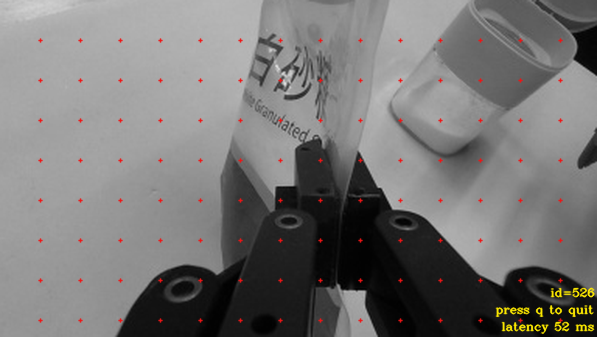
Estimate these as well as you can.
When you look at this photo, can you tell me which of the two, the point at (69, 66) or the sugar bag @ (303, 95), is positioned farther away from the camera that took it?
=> the point at (69, 66)
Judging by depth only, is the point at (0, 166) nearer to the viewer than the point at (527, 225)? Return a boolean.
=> true
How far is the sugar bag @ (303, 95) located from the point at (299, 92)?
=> roughly 0.1 inches
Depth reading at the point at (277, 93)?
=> roughly 5.2 inches
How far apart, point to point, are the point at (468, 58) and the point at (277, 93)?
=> roughly 6.1 inches
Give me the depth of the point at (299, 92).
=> roughly 4.9 inches
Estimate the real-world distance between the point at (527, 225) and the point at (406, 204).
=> roughly 4.4 inches
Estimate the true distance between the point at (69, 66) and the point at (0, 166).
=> roughly 3.2 inches
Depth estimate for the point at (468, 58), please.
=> roughly 8.7 inches
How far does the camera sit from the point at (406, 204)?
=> roughly 9.9 inches
